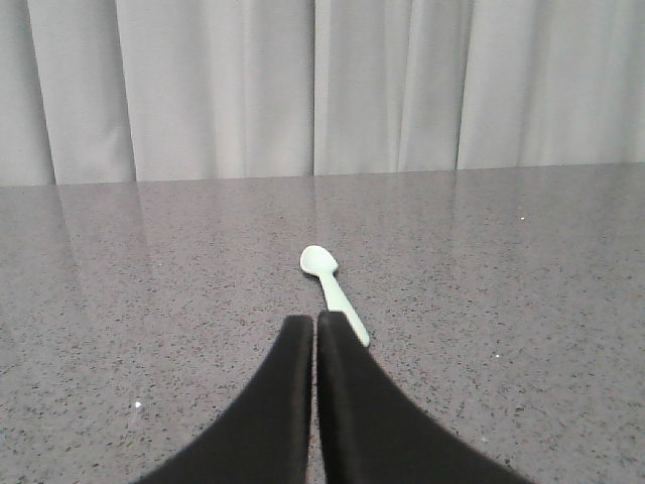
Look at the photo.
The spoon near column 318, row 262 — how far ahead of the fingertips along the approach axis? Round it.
It's 12 inches.
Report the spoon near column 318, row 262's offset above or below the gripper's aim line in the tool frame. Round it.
Move 5 inches down.
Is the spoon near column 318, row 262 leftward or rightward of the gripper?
Right, that's it.
